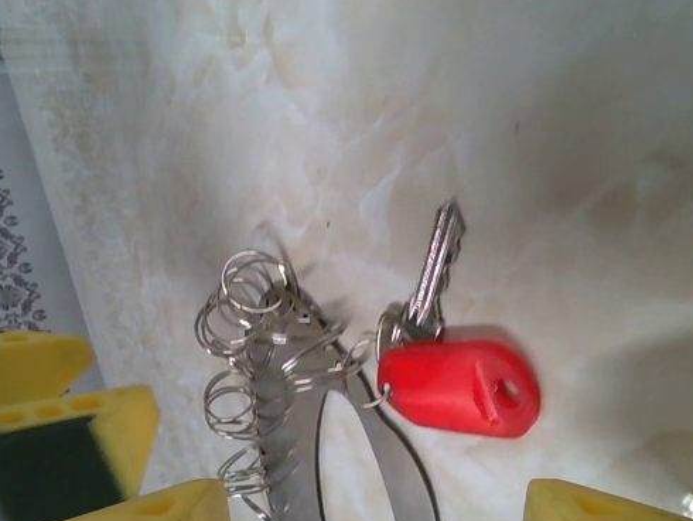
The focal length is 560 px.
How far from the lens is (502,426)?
11.0cm

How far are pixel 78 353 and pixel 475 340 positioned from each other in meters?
0.214

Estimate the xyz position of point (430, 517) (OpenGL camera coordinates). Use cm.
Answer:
(2.3, -7.1, -14.9)

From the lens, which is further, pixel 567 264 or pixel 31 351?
pixel 31 351

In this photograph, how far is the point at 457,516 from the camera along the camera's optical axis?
139mm

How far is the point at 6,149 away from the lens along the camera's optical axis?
2.346 ft

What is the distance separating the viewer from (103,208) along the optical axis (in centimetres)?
42.0

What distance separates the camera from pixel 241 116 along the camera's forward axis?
193mm

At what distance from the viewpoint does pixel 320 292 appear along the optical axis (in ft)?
0.568

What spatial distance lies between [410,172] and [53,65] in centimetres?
42.6

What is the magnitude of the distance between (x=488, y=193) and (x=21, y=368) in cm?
22.8

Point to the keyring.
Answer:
(402, 517)

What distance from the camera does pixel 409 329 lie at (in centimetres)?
13.7

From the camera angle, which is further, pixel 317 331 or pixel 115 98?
pixel 115 98

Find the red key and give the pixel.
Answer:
[458,387]

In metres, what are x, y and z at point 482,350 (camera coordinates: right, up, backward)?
(0.028, -0.019, -0.113)

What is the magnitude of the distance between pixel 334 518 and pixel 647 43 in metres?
0.184

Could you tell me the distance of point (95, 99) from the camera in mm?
360

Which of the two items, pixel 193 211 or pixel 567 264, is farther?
pixel 193 211
